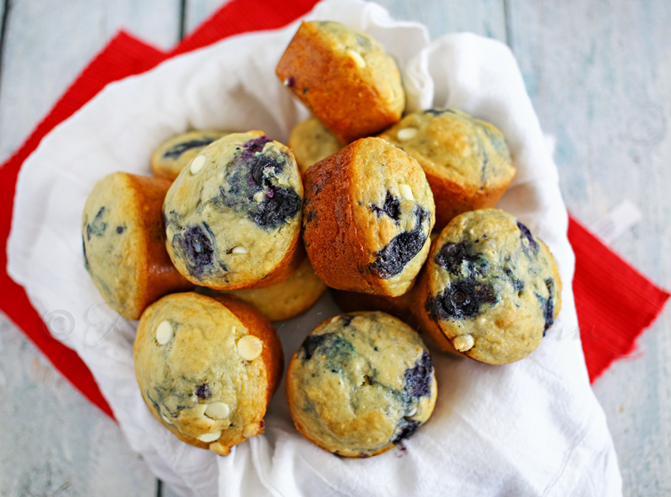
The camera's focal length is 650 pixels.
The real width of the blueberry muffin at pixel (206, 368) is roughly 3 inches.
